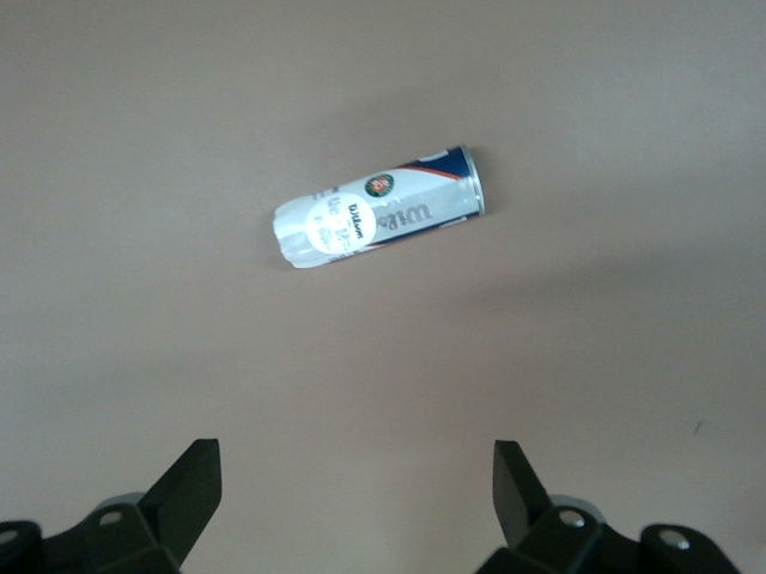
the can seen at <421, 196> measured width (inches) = 2.8
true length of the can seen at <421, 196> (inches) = 8.1
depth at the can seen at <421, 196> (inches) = 17.7
